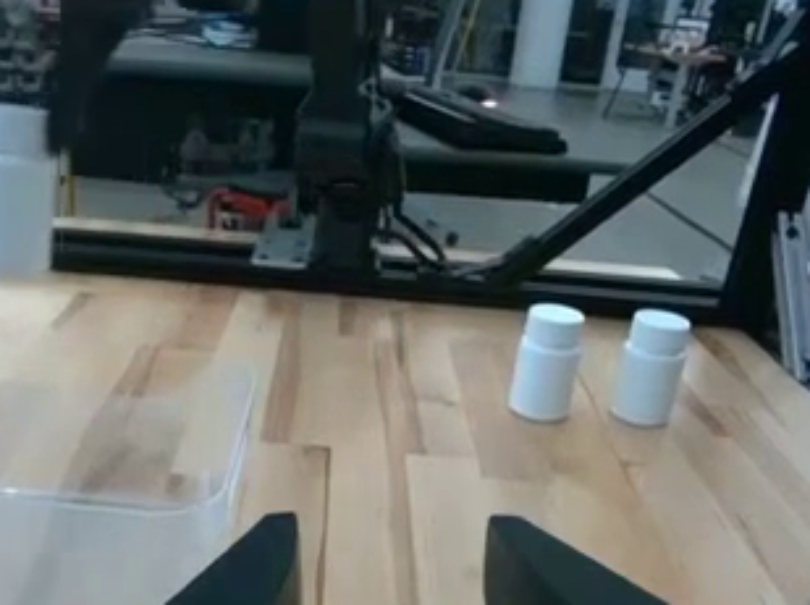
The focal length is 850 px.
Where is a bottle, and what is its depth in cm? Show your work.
Position in the image: (659, 339)
Opposite edges: (637, 425), (665, 314)
Size in the image = √((665 − 637)² + (425 − 314)²) = 114 px
Actual size ≈ 7.4 cm
Depth = focal length × actual size / size in the image = 850 × 7.4 / 114 = 55.2 cm
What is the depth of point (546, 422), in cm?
54.6
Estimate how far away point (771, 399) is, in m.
0.602
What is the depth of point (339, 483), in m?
0.464
